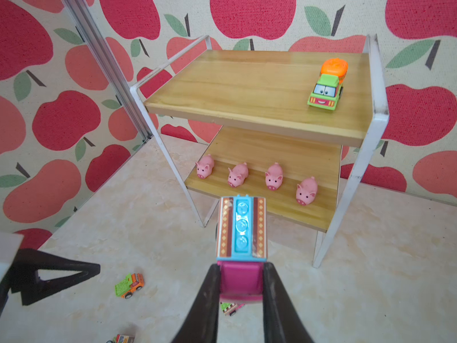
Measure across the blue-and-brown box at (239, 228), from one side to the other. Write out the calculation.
True size: about 2.4 cm
Opposite edges: (217, 228), (266, 228)
Apparent size = 266 - 217 = 49 px
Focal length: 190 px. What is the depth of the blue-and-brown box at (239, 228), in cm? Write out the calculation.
Distance from the camera = focal length * true size / apparent size = 190 * 2.4 / 49 = 9.3 cm
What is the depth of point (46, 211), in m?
0.573
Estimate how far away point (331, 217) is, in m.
0.315
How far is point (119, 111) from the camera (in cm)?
72.4
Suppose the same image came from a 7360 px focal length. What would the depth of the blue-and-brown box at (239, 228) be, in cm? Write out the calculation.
Distance from the camera = focal length * true size / apparent size = 7360 * 2.4 / 49 = 360.5 cm
